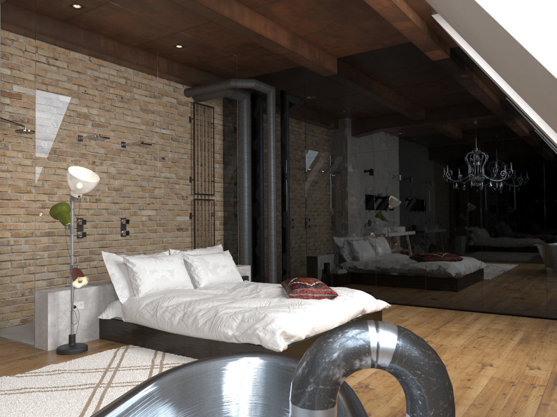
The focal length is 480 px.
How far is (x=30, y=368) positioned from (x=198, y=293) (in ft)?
4.97

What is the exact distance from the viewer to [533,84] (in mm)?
1272

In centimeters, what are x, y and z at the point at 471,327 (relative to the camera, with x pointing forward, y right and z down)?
(487, 195, 120)

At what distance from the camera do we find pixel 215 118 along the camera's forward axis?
624cm

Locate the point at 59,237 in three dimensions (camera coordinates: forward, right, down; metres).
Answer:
(4.45, -2.02, 0.27)

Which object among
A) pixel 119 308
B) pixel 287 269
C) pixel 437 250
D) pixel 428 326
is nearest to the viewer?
pixel 119 308

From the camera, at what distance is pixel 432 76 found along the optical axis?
6.00 meters

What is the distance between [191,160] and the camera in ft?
19.3

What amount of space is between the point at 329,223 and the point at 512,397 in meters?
4.01

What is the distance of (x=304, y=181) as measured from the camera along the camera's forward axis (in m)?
7.03

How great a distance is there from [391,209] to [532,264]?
1.73 m

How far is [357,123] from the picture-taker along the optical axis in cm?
657

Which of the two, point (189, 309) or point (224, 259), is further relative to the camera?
point (224, 259)

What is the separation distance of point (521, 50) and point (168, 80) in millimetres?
5151

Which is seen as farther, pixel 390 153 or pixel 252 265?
pixel 252 265

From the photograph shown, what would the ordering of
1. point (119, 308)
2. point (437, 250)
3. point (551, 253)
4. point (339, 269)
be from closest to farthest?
point (119, 308) → point (551, 253) → point (437, 250) → point (339, 269)

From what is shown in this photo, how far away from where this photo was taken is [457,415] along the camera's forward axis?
2696 millimetres

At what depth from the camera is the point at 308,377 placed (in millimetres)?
964

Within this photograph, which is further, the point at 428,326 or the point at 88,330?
the point at 428,326

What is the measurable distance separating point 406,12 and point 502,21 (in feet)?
13.6

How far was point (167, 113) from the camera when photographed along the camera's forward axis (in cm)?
557

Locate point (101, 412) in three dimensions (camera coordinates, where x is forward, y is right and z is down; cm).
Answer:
(138, -51, 59)

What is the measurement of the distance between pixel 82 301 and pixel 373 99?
434 centimetres
